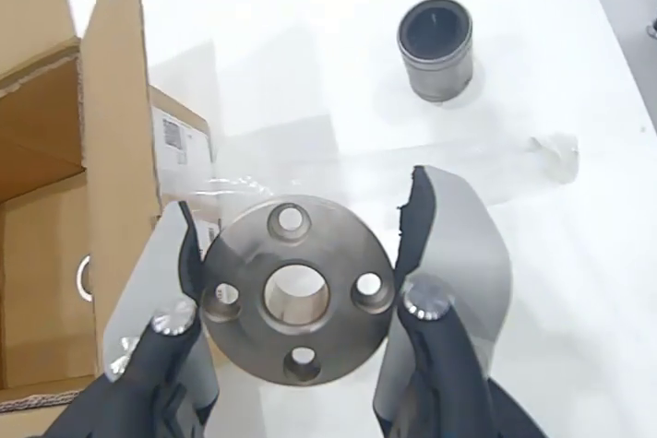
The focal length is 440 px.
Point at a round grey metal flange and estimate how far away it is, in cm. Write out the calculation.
Pixel: (298, 331)
Opposite edges: (291, 383), (306, 196)
Size in the image = √((306 - 291)² + (383 - 196)²) = 188 px
Real size ≈ 5.2 cm
Distance from the camera = focal length · real size / size in the image = 440 · 5.2 / 188 = 12.2 cm
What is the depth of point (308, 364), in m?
0.120
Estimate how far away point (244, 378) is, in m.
0.391
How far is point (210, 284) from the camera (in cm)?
11.1
